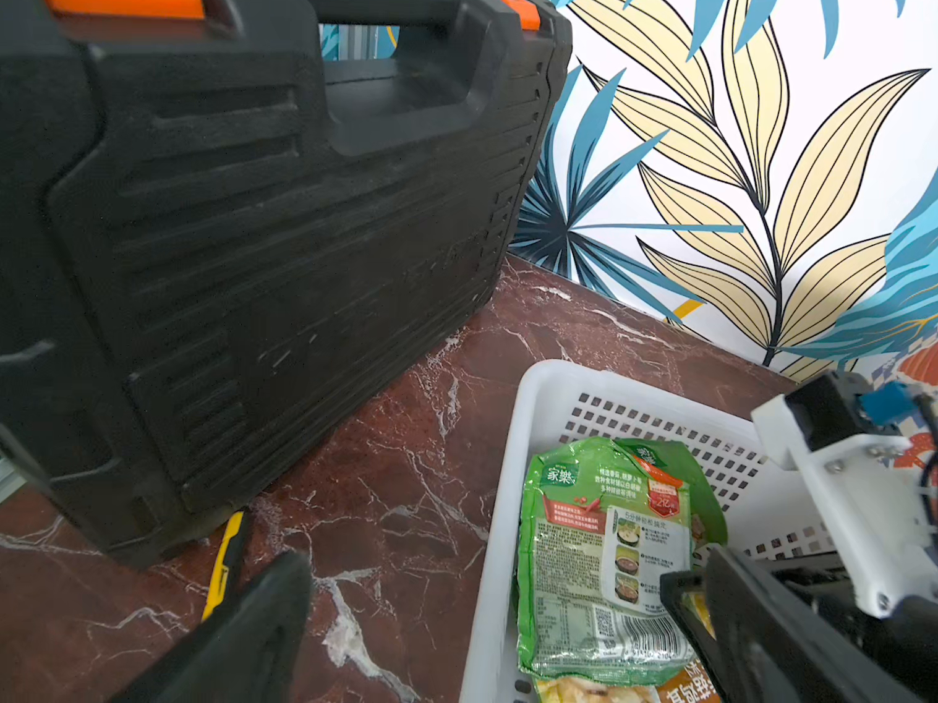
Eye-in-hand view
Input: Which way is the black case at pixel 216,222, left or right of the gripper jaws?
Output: My answer: left.
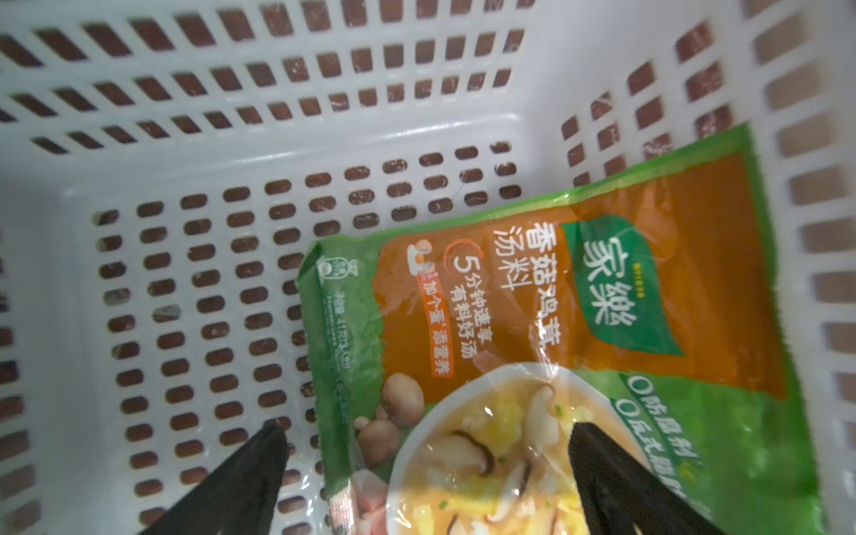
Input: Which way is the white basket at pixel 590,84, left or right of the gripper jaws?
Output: My answer: right.
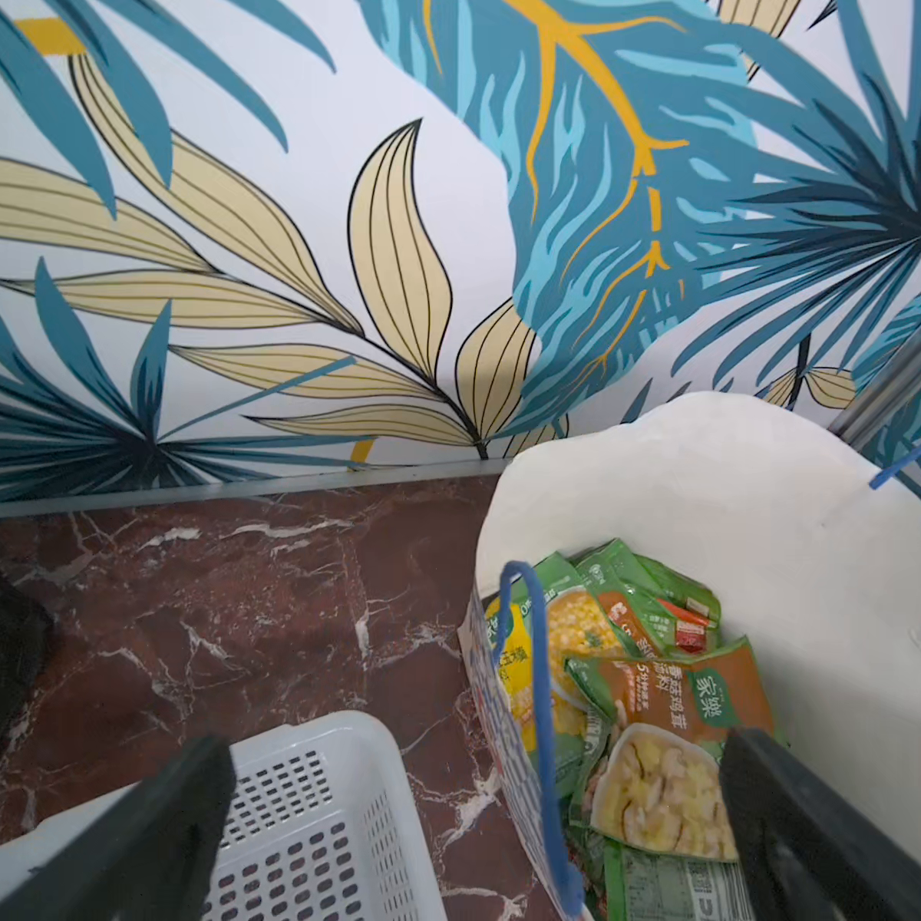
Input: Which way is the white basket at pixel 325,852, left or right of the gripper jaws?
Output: My answer: left.
